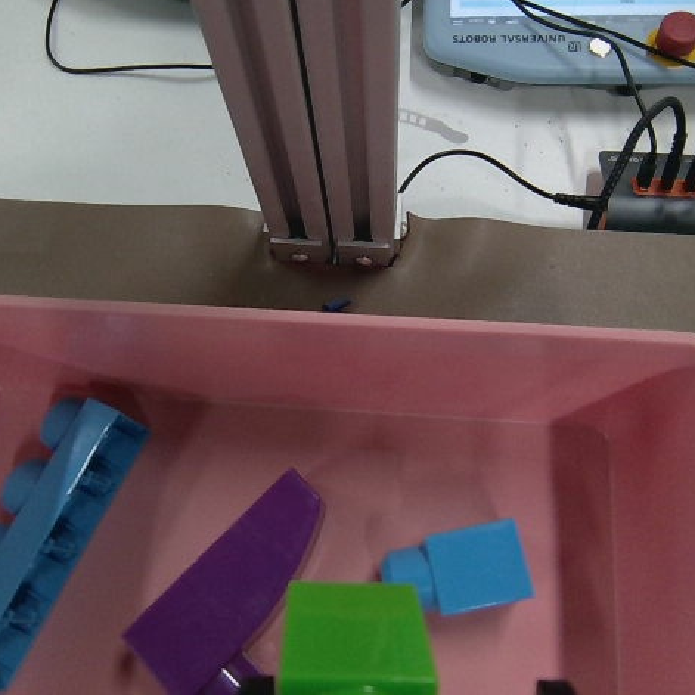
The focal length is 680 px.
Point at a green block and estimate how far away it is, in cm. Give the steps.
Location: (360, 638)
Endpoints: (282, 638), (428, 638)
Span in pixels = 428 − 282 = 146 px
True span ≈ 3.0 cm
Depth = focal length × true span / span in pixels = 680 × 3.0 / 146 = 14.0 cm
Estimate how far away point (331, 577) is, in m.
0.306
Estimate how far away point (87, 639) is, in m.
0.305
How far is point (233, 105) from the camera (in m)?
0.247
